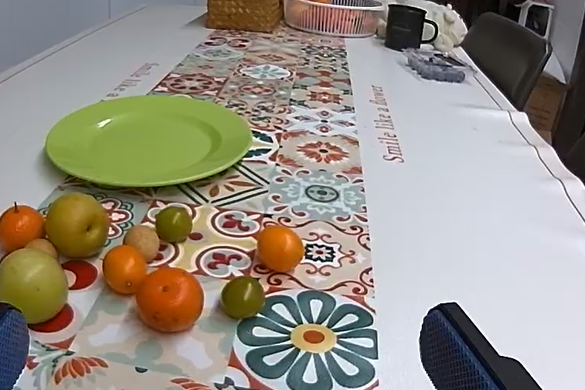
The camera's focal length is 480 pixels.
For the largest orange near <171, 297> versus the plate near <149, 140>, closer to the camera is the largest orange.
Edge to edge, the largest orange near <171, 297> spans 4 cm.
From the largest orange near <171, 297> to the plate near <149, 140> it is 28 cm.
